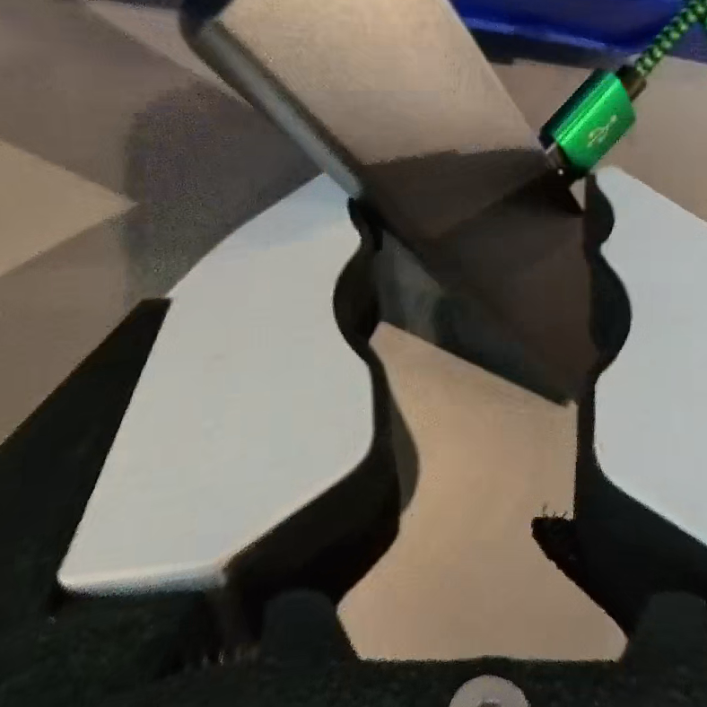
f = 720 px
**Question:** depth of the grey metal USB hub at [364, 45]
(in cm) Number only.
**Answer:** 8.9

**Question:** How far does the grey metal USB hub at [364, 45] sit from point [216, 424]? (in cm) Number only.
**Answer:** 4.9

**Question:** Tell me the distance from the viewpoint to point [281, 676]. (in cm) Number only.
**Answer:** 5.7

**Question:** How much more distant from the viewpoint is point [480, 510] than point [443, 229]? (in cm) Number only.
**Answer:** 5.9

**Question:** point [216, 424] further than 10 centimeters from cam
Reply YES or NO.
**Answer:** NO.

